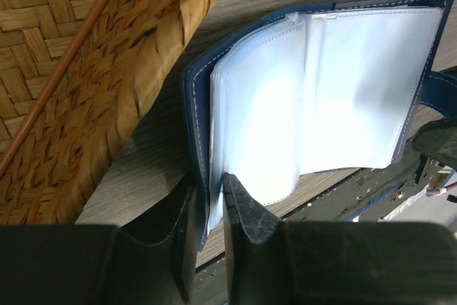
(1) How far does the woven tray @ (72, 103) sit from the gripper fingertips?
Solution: It measures 82 mm.
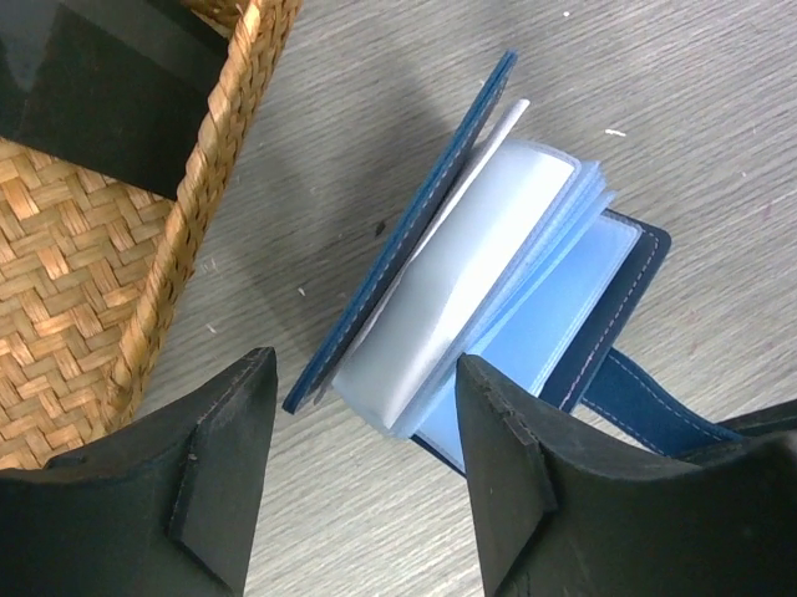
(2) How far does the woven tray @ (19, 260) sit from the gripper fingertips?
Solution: It measures 118 mm.
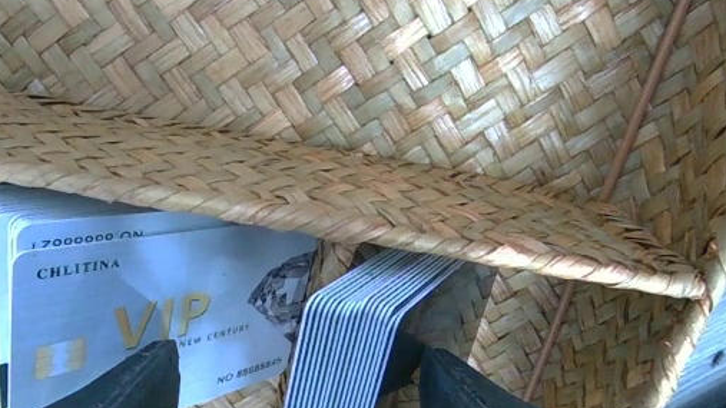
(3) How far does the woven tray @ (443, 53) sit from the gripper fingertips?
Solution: It measures 90 mm.
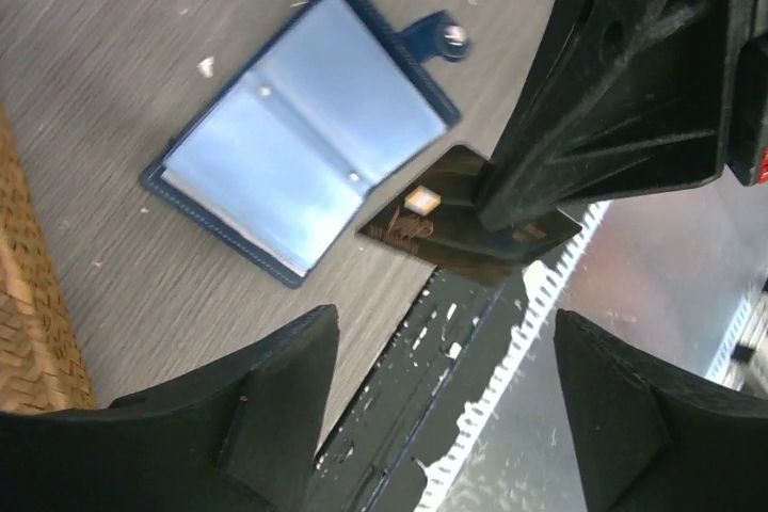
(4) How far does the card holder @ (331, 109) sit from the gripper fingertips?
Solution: It measures 174 mm.
